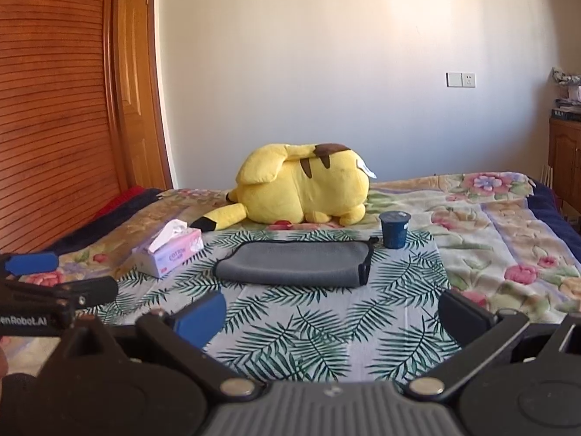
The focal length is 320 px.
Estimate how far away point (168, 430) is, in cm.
4.0
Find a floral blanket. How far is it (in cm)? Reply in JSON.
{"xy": [502, 256], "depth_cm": 61.5}
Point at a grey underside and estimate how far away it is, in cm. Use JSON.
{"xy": [306, 264], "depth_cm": 60.1}
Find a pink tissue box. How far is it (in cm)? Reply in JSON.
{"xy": [185, 244], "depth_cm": 65.4}
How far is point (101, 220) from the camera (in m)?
0.825
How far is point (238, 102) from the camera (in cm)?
181.3
